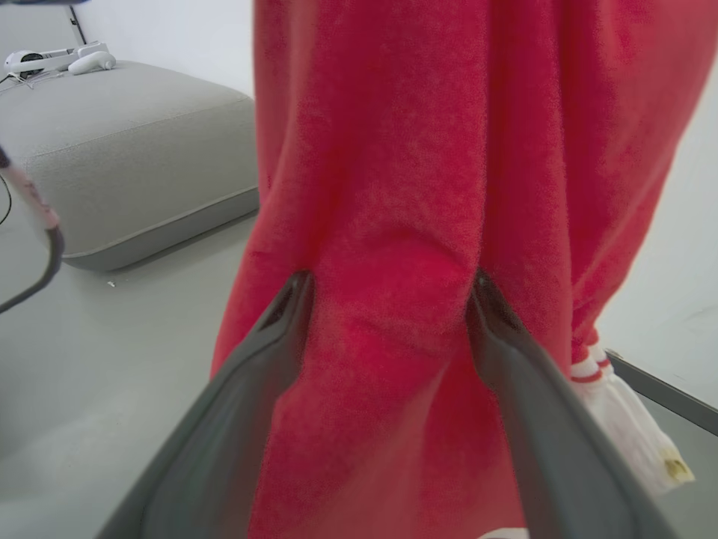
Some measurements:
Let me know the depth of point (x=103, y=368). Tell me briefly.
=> From where the picture was taken, point (x=103, y=368) is about 63.8 cm away.
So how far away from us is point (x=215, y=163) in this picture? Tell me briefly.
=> The distance from the camera to point (x=215, y=163) is 85.6 cm.
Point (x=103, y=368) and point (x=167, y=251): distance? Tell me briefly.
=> The real-world distance between point (x=103, y=368) and point (x=167, y=251) is approximately 35.6 cm.
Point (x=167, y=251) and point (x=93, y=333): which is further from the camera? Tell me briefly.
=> Seen from the camera, of point (x=167, y=251) and point (x=93, y=333) the further one is point (x=167, y=251).
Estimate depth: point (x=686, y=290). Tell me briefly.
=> Seen from the camera, point (x=686, y=290) lies at a depth of 43.6 cm.
